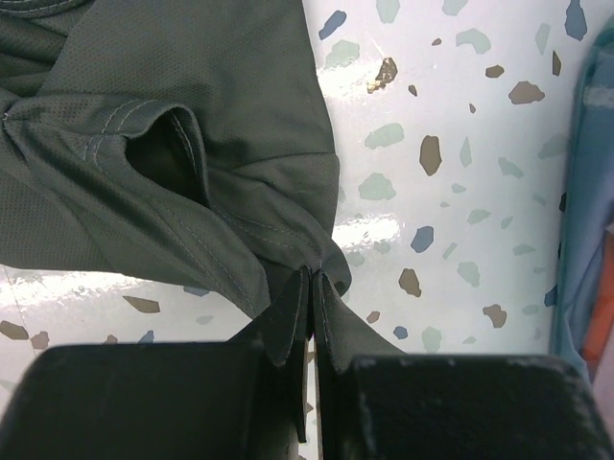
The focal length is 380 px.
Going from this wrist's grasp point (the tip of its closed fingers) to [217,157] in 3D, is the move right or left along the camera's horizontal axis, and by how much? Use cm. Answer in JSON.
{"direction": "left", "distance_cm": 4.3}

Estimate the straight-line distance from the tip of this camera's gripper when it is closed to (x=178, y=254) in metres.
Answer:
0.063

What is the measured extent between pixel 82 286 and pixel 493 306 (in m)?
0.228

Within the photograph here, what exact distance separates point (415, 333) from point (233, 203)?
0.130 m

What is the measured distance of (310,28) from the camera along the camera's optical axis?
17.4 cm

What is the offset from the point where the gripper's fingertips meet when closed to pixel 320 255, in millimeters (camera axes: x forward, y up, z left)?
(35, 8, -4)

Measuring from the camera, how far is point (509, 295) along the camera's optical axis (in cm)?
22.8

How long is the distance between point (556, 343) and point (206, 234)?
21.7 centimetres

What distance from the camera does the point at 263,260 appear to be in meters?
0.187

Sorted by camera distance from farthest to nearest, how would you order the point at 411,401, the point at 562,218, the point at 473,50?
the point at 562,218, the point at 473,50, the point at 411,401

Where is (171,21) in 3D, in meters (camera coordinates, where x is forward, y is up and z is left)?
(0.155, 0.089, 0.059)

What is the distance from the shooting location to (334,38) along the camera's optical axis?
0.580 ft

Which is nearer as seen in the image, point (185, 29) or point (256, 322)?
point (256, 322)

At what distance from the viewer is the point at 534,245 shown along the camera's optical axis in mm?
223

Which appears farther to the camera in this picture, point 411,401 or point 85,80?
point 85,80

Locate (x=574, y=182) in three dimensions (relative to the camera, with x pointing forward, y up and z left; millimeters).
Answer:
(206, 30, -143)

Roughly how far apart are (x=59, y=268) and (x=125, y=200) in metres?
0.048

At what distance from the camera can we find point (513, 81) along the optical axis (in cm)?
19.7

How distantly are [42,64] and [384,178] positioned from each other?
162mm

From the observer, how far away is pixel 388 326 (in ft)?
0.715

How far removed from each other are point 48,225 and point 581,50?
279 millimetres

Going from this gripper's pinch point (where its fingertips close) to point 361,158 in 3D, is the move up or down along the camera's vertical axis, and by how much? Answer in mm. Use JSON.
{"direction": "up", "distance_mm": 57}

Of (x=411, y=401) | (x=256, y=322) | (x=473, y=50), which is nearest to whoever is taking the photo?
(x=411, y=401)

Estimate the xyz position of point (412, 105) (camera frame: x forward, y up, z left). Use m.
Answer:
(0.191, 0.066, -0.049)

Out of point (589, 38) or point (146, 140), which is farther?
point (589, 38)

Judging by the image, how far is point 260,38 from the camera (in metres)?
0.165

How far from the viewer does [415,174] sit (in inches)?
7.86
